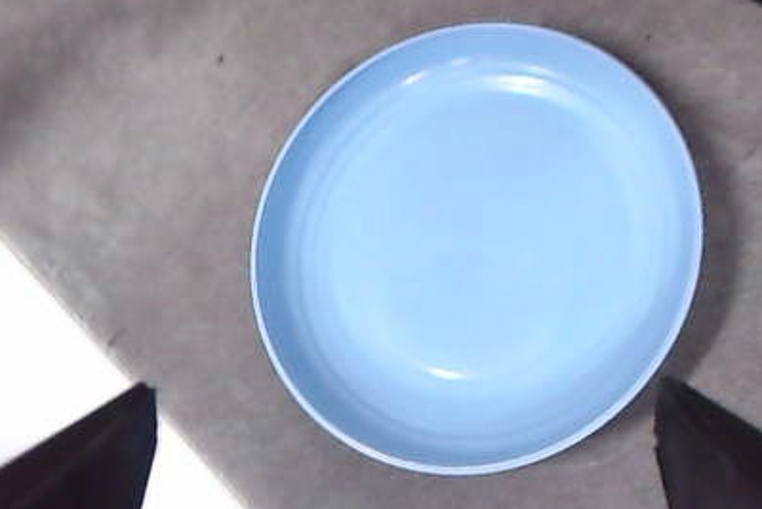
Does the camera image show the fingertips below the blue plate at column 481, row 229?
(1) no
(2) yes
(2)
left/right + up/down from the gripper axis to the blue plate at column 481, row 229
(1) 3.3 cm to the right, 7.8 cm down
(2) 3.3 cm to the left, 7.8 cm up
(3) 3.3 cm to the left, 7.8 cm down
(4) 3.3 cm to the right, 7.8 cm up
(1)
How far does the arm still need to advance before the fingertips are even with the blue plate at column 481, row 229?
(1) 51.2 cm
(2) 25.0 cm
(2)
